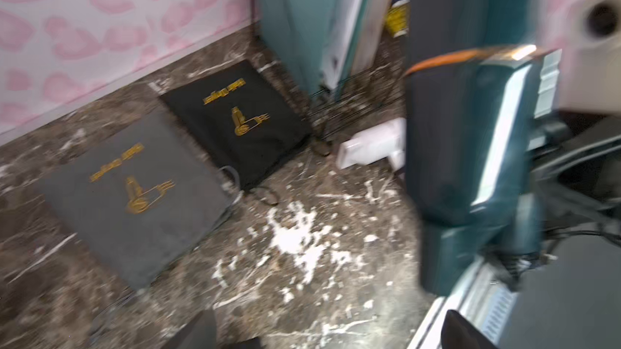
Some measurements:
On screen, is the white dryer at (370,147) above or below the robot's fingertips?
The white dryer at (370,147) appears above the robot's fingertips in the shot.
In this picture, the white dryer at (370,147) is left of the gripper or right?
Going by the photo, right.
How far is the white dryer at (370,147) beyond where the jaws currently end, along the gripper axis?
398 mm.
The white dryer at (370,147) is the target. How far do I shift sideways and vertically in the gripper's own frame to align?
It's 86 mm right and 76 mm down.
